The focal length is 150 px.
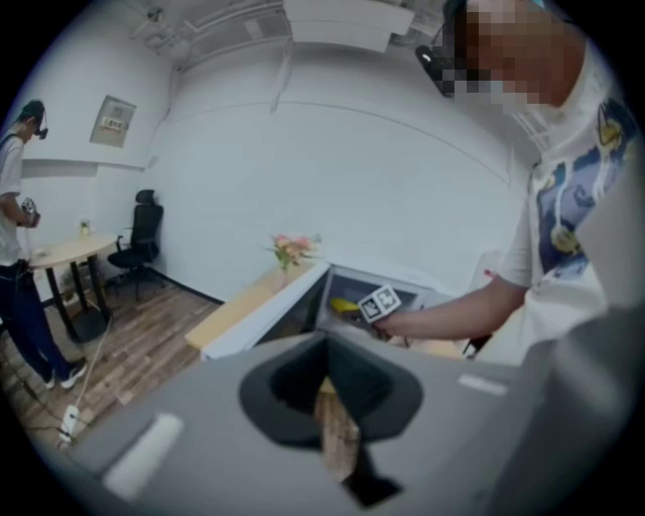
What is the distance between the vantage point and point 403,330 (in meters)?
0.343

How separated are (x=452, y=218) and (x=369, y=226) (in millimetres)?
796

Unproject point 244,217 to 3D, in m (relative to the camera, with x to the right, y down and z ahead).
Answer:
(-0.709, -0.365, 1.245)

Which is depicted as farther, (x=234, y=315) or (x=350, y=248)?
(x=350, y=248)

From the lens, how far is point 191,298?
1418 millimetres

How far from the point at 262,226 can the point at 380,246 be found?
1017 mm

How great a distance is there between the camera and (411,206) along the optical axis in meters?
1.125

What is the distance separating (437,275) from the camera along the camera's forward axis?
1234 millimetres

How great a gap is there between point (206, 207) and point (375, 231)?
162.5cm

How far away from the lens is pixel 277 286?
27.19 inches

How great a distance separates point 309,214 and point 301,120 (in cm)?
85.6

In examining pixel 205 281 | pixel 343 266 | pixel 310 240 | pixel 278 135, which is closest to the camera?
pixel 343 266

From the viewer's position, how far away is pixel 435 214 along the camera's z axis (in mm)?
1118

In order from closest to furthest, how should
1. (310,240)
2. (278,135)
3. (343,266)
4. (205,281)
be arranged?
(343,266)
(310,240)
(278,135)
(205,281)

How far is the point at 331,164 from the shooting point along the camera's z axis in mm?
1110

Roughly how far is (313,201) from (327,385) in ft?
3.825

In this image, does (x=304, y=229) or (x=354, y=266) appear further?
(x=304, y=229)

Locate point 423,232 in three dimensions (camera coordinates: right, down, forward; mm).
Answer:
(858, -221, 1161)

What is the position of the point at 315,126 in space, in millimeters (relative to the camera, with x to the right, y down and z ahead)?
(-67, -1116, 1051)

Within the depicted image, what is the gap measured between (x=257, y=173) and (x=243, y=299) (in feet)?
3.609

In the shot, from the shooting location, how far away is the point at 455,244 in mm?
1159

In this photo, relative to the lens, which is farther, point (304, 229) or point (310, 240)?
point (304, 229)

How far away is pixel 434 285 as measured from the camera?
0.439 meters
